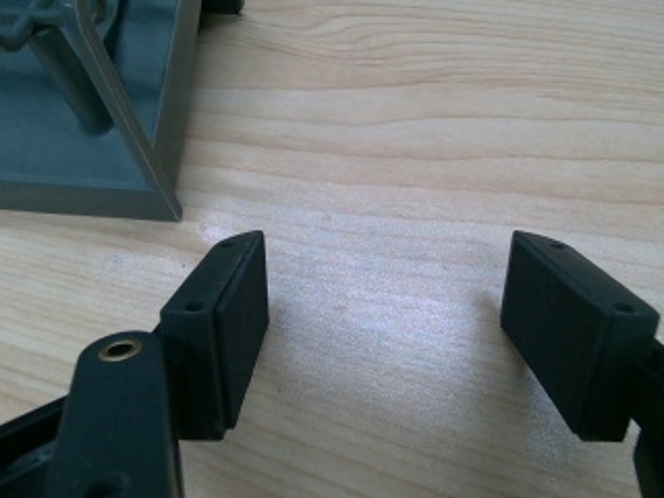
<question>Out of the spot at pixel (374, 469) and the spot at pixel (391, 34), which one is the farther away? Use a full sentence.</question>
<answer>Comparing the spot at pixel (391, 34) and the spot at pixel (374, 469), the more distant object is the spot at pixel (391, 34).</answer>
<question>Under 9.1 in from the camera, the spot at pixel (214, 46)?</question>
<answer>yep</answer>
<question>is the spot at pixel (270, 179) behind the spot at pixel (438, 357) depth-wise</question>
<answer>yep</answer>
<question>Compute the norm of the vector from the spot at pixel (391, 34) to the spot at pixel (438, 357). Use a full sentence.</question>
<answer>The spot at pixel (391, 34) and the spot at pixel (438, 357) sit about 4 in from each other.</answer>
<question>Determine whether the spot at pixel (364, 266) is positioned at a distance of less than 6 in from the camera.</question>
<answer>yep</answer>
<question>Check whether the distance from the camera to the spot at pixel (154, 121) exceeds 9 in.</question>
<answer>nope</answer>
